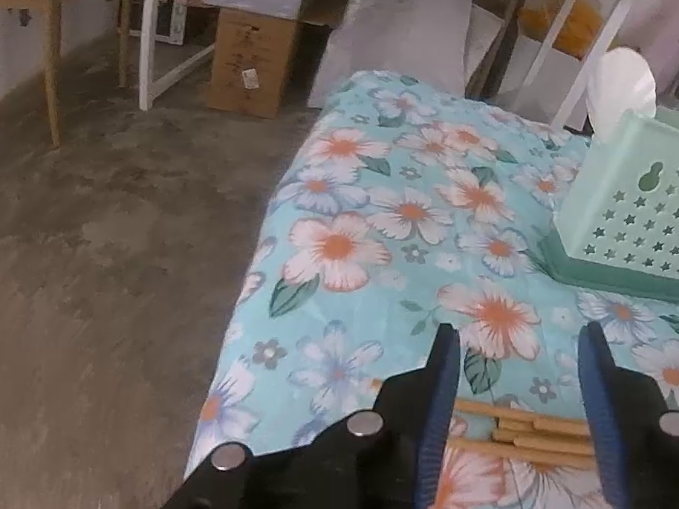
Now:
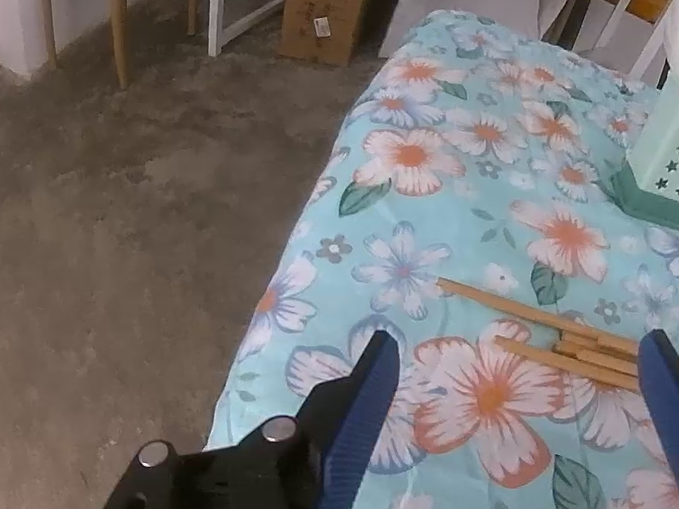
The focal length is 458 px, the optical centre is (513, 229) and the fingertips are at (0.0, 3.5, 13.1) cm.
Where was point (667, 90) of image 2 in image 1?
[592, 151]
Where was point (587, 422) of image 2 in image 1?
[530, 504]
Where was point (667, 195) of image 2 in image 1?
[596, 260]
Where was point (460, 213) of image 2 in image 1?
[388, 307]
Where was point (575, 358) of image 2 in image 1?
[513, 445]
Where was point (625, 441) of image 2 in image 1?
out of view
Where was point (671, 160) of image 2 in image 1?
[597, 226]
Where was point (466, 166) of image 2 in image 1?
[392, 253]
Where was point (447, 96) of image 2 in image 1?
[371, 174]
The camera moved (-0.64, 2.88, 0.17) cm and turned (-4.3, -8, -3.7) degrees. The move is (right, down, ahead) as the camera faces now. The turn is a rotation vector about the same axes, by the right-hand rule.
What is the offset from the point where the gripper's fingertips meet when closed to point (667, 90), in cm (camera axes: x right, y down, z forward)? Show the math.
In image 1: (592, 151)
Lens distortion: too large to triangulate
Depth ≈ 31.2 cm
Right of the camera ≈ 11.3 cm
Down from the camera ≈ -10.2 cm
From the fingertips = (right, down, depth) - fingertips = (11.3, -10.2, 31.2) - (0.0, 3.5, 13.1) = (11.3, -13.7, 18.1) cm
Would closing now pinch that exact spot? no
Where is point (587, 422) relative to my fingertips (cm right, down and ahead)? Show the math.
In image 1: (530, 504)
Lens distortion: too large to triangulate
Depth ≈ 19.0 cm
Right of the camera ≈ 3.3 cm
Down from the camera ≈ 8.6 cm
From the fingertips = (right, down, depth) - fingertips = (3.3, 8.6, 19.0) - (0.0, 3.5, 13.1) = (3.3, 5.1, 5.9) cm
Would closing now pinch that exact spot? no
